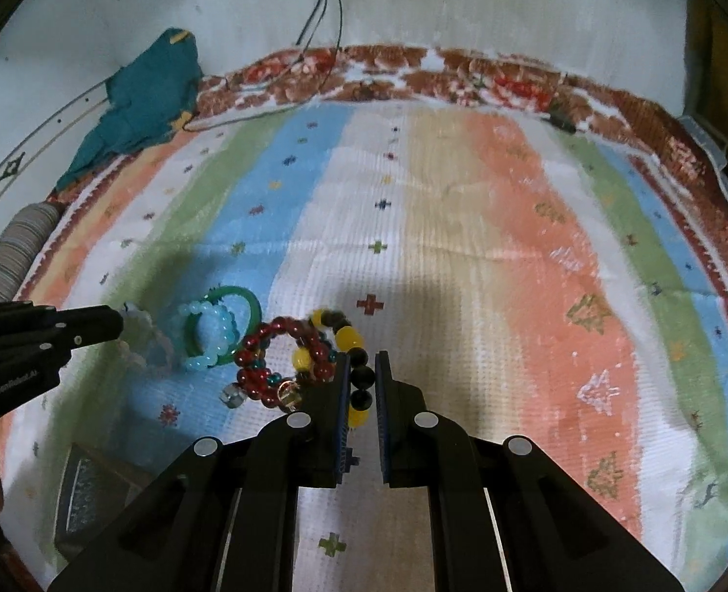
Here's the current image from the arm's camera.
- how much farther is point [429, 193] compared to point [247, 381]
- ~11.4 centimeters
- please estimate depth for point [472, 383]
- ~18.8 centimeters
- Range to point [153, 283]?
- ~26.3 centimeters
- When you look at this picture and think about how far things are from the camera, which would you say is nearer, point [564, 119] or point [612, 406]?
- point [612, 406]
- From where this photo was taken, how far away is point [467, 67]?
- ~54.9 centimeters
